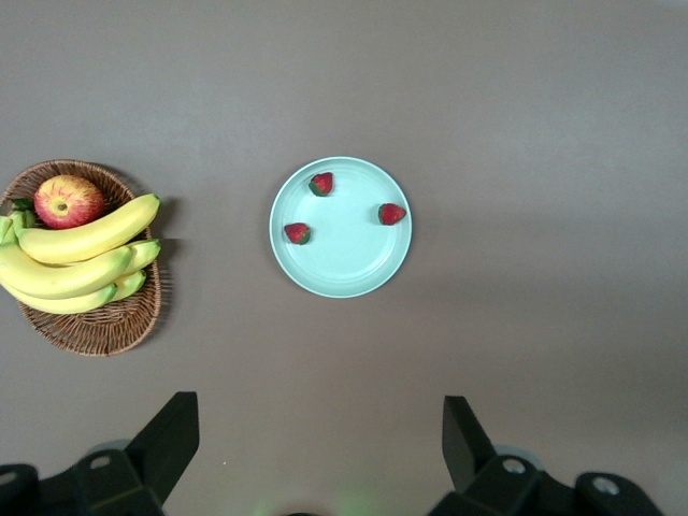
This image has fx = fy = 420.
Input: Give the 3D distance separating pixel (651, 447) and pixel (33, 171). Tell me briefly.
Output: Straight line: 1042mm.
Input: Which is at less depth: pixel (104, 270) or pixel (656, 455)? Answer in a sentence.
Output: It looks like pixel (104, 270) is nearer.
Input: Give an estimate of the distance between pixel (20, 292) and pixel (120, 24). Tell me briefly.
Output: About 371mm apart.
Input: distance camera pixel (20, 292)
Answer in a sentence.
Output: The depth is 522mm.
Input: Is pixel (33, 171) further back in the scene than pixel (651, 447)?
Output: nope
